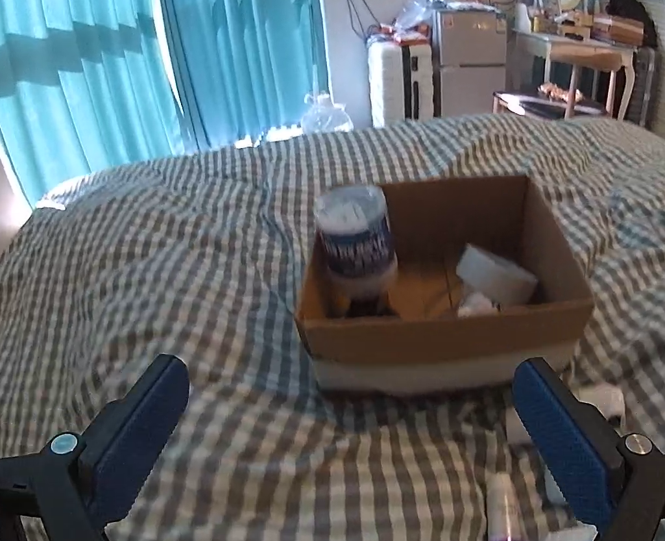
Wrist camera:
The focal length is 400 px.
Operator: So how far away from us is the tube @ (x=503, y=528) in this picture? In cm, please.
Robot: 21.8
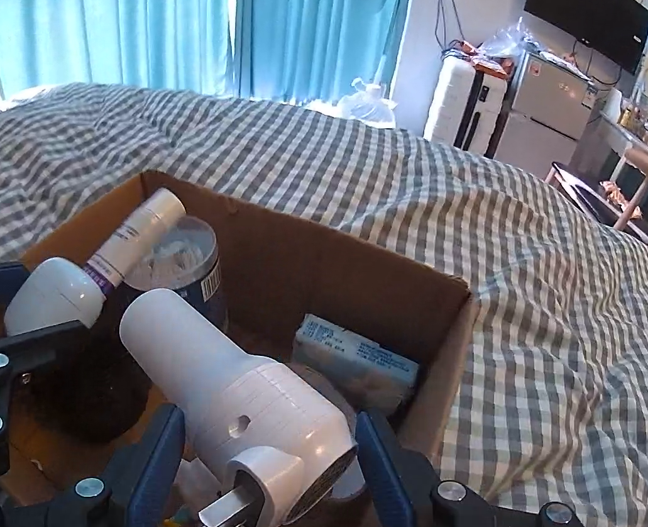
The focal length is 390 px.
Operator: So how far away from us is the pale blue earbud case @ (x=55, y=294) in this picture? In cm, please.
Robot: 13.0
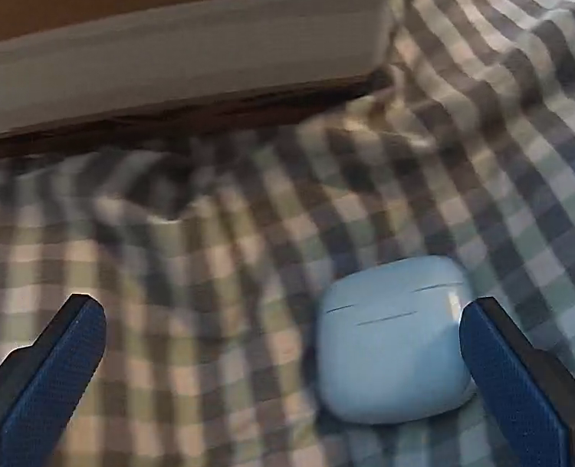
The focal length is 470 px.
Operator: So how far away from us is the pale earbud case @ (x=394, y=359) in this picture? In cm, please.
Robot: 12.5
